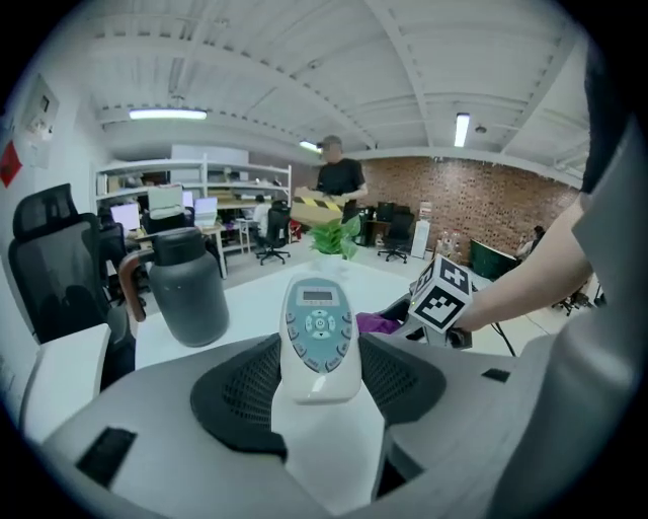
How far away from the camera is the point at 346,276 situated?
1.907ft

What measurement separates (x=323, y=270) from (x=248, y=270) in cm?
218.5

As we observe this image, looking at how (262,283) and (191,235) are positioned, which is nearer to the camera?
(191,235)

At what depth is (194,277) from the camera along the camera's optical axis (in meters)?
0.21

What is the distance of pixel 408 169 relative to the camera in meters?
3.46

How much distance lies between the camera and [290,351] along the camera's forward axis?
0.282 ft

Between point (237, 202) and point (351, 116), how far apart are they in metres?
2.99

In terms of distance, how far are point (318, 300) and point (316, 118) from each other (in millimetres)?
3946

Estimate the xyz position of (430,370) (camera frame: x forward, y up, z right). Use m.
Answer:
(0.044, -0.044, 0.042)

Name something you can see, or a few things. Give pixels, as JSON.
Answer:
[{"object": "person", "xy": [339, 183]}]

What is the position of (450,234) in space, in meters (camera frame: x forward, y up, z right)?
(3.114, 0.560, 3.134)

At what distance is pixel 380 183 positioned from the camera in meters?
3.97

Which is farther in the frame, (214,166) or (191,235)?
(214,166)

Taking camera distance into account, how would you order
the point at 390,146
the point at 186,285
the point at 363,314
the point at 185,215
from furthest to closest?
the point at 390,146 → the point at 185,215 → the point at 363,314 → the point at 186,285

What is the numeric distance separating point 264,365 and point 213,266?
0.849 ft

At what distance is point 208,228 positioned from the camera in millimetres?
1694

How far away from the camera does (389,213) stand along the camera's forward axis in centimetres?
344.4

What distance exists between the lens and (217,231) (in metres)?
1.76
